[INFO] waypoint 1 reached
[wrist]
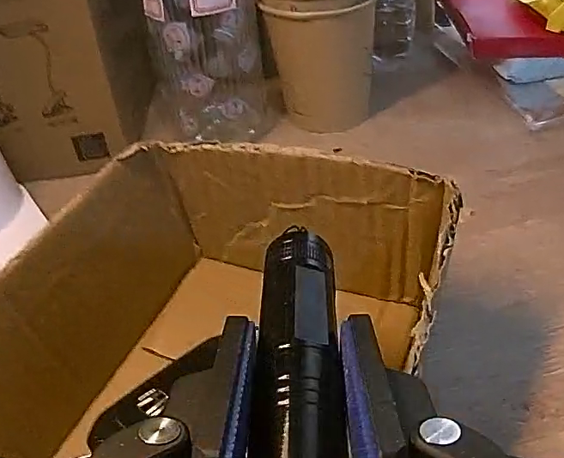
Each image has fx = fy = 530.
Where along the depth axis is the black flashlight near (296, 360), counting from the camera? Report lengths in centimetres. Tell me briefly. Its depth is about 11.2 cm.
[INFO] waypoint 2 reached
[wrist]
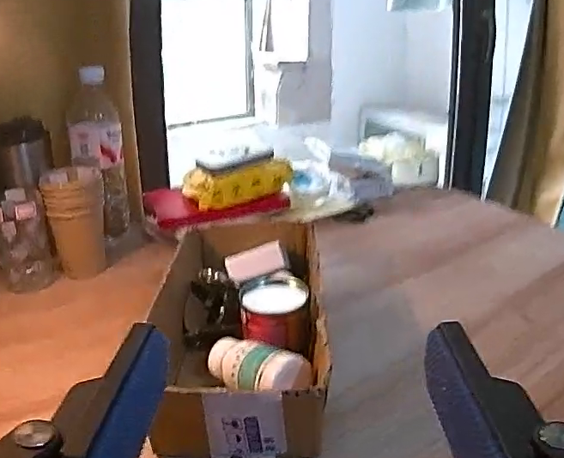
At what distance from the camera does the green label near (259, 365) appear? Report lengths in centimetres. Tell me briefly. Estimated at 35.9 cm.
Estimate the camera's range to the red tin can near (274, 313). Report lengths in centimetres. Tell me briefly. About 39.7 cm from the camera.
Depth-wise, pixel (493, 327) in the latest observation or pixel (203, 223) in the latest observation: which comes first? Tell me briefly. Pixel (493, 327) in the latest observation.
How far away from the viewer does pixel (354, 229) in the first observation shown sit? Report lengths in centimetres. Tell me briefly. Depth: 19.5 cm.
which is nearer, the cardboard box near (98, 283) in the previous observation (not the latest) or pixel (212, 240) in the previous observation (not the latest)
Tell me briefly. The cardboard box near (98, 283) in the previous observation (not the latest) is nearer the lens.
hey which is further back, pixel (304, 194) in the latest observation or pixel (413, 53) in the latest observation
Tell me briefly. Pixel (413, 53) in the latest observation.
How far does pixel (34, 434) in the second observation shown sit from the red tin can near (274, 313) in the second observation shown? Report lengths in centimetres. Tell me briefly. Estimated: 32.3 cm.
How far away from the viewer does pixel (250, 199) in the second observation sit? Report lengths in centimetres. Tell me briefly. Close to 68.7 cm.
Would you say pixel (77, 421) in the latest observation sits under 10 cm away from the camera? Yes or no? yes
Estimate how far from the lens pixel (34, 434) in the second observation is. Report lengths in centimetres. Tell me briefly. Somewhere near 7.7 cm.
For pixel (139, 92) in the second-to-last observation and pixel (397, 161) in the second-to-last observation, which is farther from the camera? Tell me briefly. It's pixel (139, 92) in the second-to-last observation.
